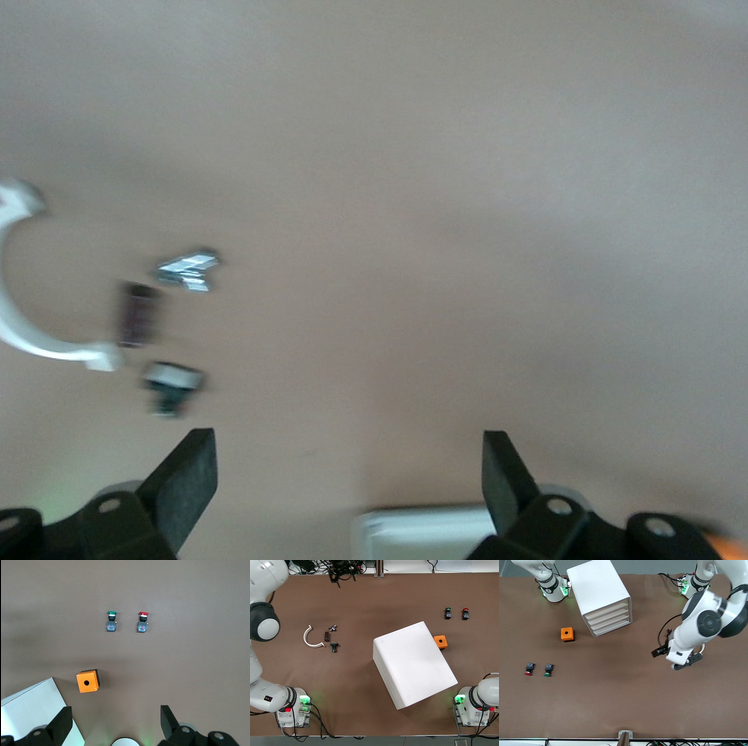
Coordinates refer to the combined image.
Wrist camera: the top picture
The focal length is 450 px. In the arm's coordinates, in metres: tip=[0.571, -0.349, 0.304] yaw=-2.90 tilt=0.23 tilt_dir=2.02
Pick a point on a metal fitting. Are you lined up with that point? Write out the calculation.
Metal fitting: pixel (188, 270)
Going straight down, the gripper lands at: (351, 251)
Error right in the picture: about -0.161 m
Error up in the picture: about -0.009 m
Picture right, in the arm's axes = (cos(yaw), sin(yaw)) = (cos(-2.90), sin(-2.90)) = (-0.971, -0.239)
Picture up, in the arm's axes = (-sin(yaw), cos(yaw)) = (0.239, -0.971)
Move = error right * picture right + error up * picture up = -0.161 * (-0.971, -0.239) + (-0.009) * (0.239, -0.971) = (0.154, 0.047) m
Target = tip + move = (0.571, -0.349) + (0.154, 0.047) = (0.725, -0.302) m
Length of the move = sqrt(0.154^2 + 0.047^2) = 0.161 m
Lined up (within 0.02 m)? 0.161 >= 0.02, so no
